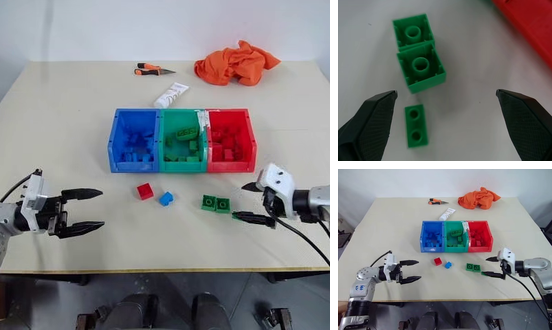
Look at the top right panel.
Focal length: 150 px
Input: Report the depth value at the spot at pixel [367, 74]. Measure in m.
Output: Around 0.141 m.
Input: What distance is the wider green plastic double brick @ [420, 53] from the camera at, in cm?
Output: Around 13.2 cm.
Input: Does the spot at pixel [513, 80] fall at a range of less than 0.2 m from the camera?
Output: Yes.
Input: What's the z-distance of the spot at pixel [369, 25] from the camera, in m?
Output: Around 0.161 m.
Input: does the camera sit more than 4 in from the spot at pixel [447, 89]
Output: Yes.
